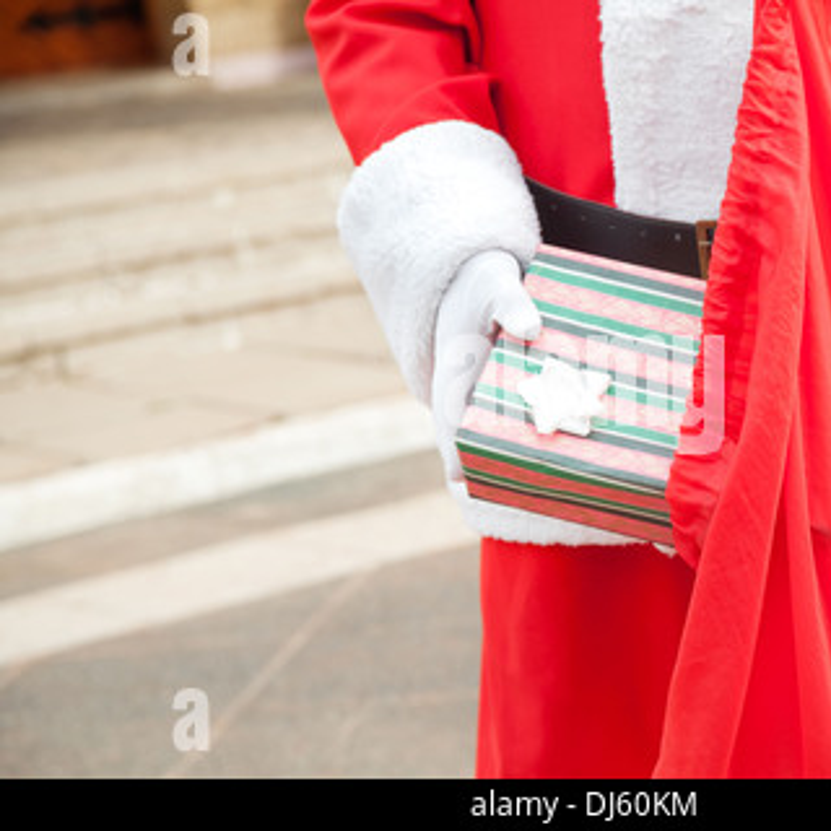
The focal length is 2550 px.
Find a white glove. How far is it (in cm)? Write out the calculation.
Pixel: (473, 338)
Opposite edges: (447, 479), (502, 253)
Apparent span = sqrt((502 - 447)**2 + (479 - 253)**2) = 233 px
Real span ~ 17.9 cm
Depth = focal length * real span / apparent span = 2550 * 17.9 / 233 = 195.9 cm
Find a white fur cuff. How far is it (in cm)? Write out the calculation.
Pixel: (432, 227)
Opposite edges: (406, 383), (471, 125)
Apparent span = sqrt((471 - 406)**2 + (383 - 125)**2) = 266 px
Real span ~ 21.2 cm
Depth = focal length * real span / apparent span = 2550 * 21.2 / 266 = 203.2 cm
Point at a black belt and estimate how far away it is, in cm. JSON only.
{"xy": [694, 242], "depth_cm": 196.7}
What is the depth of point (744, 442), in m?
1.77
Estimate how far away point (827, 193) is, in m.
1.83
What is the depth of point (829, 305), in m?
1.81
